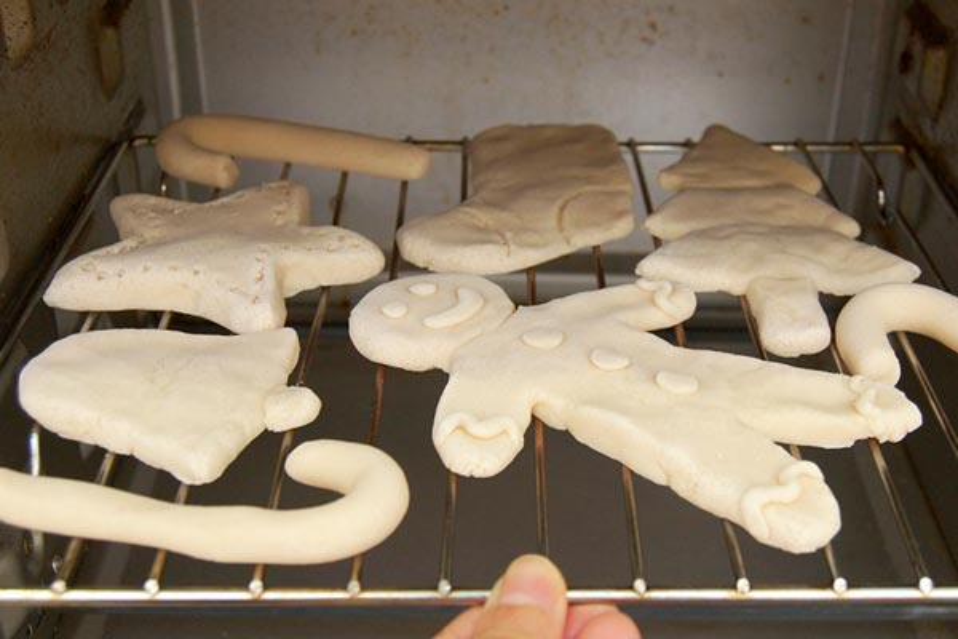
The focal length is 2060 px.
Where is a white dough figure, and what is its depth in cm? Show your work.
Location: (633, 395)
Edge pixels: (350, 318), (896, 438)
Size in the image = √((896 - 350)² + (438 - 318)²) = 559 px
Physical size ≈ 16.0 cm
Distance = focal length × physical size / size in the image = 2060 × 16.0 / 559 = 59.0 cm
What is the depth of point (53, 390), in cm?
58.7
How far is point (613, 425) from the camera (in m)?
0.576
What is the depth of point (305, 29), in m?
0.752
